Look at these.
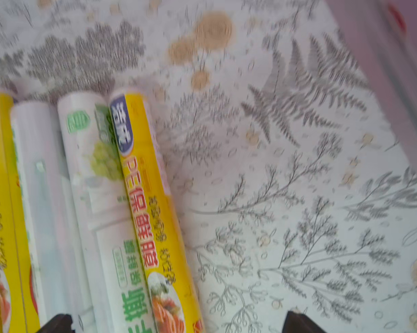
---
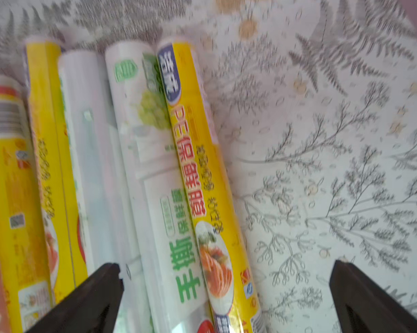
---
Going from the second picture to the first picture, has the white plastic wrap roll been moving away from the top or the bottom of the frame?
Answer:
The top.
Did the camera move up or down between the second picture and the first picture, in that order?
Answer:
Up.
